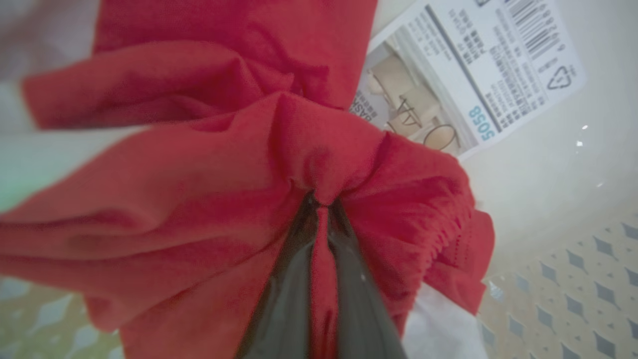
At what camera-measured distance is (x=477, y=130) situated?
130 mm

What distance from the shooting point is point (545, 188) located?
0.131 metres

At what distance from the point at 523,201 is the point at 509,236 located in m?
0.022

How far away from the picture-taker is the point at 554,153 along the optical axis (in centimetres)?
13.1

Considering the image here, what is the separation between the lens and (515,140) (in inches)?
5.14

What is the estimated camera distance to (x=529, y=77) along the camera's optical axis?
0.115 metres

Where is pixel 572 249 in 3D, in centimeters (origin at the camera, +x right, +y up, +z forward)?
(12.2, -2.8, 11.1)

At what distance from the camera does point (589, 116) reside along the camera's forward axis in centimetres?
11.7

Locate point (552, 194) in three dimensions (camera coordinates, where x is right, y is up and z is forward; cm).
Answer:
(12.8, -0.2, 12.8)

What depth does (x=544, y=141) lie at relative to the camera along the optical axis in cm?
12.9

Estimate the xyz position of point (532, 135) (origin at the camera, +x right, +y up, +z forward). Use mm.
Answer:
(116, 30, 128)

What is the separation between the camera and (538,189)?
132 mm

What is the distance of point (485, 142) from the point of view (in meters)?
0.133
